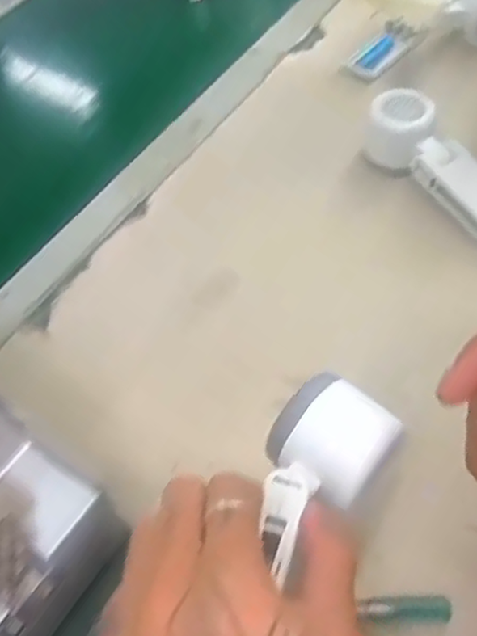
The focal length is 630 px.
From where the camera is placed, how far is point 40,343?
46.6cm

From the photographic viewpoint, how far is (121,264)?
505 mm

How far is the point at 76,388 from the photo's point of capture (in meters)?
0.449

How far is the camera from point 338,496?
1.029 ft

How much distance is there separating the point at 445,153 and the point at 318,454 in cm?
30.2

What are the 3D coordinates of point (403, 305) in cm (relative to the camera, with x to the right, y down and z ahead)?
(12.7, -0.9, 48.3)

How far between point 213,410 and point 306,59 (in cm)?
38.4

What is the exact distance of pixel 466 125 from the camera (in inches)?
23.81

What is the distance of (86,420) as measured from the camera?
43.8 centimetres

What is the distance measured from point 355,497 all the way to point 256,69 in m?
0.490

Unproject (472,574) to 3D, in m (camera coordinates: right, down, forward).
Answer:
(0.135, 0.148, 0.366)

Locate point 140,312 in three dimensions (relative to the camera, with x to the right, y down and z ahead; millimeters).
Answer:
(-75, -4, 486)

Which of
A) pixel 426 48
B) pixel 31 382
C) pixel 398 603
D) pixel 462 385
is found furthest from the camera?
pixel 426 48

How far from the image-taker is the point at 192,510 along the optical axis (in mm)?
263

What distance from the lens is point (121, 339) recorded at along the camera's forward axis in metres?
0.474

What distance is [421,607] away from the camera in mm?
344

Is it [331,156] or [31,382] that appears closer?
[31,382]

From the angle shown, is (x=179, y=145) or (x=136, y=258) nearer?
(x=136, y=258)

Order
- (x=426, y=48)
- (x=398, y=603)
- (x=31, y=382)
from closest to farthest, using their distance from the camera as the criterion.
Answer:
(x=398, y=603), (x=31, y=382), (x=426, y=48)

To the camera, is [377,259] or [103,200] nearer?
[377,259]

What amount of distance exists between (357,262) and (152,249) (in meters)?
0.163

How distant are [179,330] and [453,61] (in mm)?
394

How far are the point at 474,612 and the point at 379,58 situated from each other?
497mm
